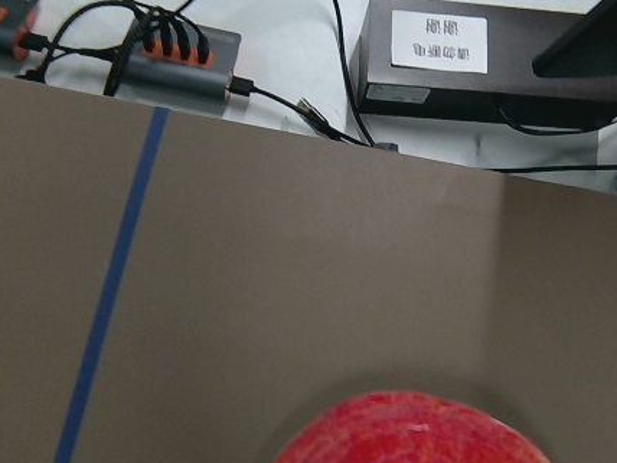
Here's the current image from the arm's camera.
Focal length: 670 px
**depth of the black box at pixel (x=493, y=58)
I need it in inches. Leave out the unit.**
20.9

**In this picture, how far from the camera is point (x=240, y=434) (inches)? Leave out the unit.**
17.1

**How far is point (x=526, y=362) from me, looking through this camera (inches)? Leave out the unit.**
17.7

